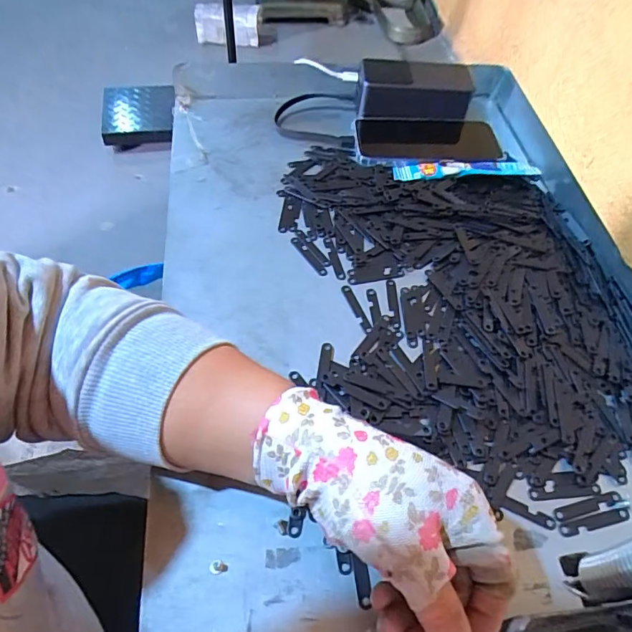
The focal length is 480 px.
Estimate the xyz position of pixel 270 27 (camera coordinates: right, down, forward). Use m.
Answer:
(-0.204, -1.294, 2.139)

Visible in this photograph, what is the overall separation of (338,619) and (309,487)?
0.096 metres

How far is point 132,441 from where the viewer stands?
27.0 cm

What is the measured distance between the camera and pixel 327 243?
442 mm

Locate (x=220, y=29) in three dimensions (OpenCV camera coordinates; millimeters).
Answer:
(-411, -1234, 2050)

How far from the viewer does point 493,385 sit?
35.8cm

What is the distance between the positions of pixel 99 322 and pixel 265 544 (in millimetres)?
166

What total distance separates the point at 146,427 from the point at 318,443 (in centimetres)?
9.9

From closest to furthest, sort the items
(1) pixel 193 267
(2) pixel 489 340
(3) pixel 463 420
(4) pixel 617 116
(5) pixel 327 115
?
1. (3) pixel 463 420
2. (2) pixel 489 340
3. (1) pixel 193 267
4. (5) pixel 327 115
5. (4) pixel 617 116

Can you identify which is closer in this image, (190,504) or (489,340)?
(190,504)

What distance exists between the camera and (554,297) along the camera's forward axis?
0.401 m

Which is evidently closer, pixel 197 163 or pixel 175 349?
pixel 175 349

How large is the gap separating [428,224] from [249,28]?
1976 millimetres

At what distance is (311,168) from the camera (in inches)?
19.74

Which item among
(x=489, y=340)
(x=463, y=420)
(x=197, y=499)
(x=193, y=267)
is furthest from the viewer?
(x=193, y=267)

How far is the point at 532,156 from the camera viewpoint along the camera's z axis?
53.5cm

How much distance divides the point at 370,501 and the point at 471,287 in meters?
0.243

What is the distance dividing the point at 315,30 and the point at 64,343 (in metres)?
2.328

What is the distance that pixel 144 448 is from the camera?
271mm

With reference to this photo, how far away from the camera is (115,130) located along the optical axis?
171.0cm

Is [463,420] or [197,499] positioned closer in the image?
[197,499]

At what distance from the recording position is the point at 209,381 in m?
0.264

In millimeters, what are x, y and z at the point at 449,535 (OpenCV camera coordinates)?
(64, 106, 229)
